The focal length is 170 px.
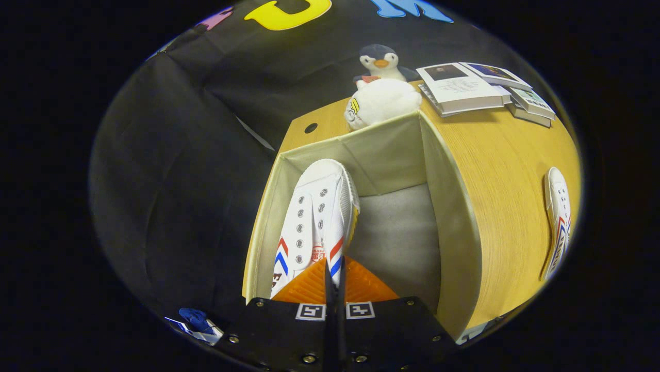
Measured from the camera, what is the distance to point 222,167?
0.681 metres

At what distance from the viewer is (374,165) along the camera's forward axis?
0.227 m

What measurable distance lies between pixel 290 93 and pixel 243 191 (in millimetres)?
594

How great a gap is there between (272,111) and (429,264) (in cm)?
90.6

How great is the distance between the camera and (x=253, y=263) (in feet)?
0.509

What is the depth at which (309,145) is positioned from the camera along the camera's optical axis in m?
0.199

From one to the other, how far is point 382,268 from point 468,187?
218mm

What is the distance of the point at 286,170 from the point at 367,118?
0.778 feet

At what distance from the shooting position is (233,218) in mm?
725

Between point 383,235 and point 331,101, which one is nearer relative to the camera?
point 383,235

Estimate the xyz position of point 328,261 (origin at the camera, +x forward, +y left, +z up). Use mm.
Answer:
(121, 5, -61)

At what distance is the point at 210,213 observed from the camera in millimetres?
618

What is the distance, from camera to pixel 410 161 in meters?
0.214

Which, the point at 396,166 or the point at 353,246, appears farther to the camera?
the point at 353,246

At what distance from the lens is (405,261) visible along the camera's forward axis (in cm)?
23.4

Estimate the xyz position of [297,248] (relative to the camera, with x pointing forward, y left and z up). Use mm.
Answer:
(142, 33, -57)

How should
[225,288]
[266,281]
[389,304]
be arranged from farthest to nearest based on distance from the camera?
[225,288] → [266,281] → [389,304]

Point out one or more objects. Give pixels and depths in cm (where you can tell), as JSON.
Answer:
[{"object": "open storage box", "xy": [444, 217]}, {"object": "white shoe", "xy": [319, 217], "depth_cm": 14.9}, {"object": "penguin", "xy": [381, 60]}, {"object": "wooden table", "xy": [495, 171]}]
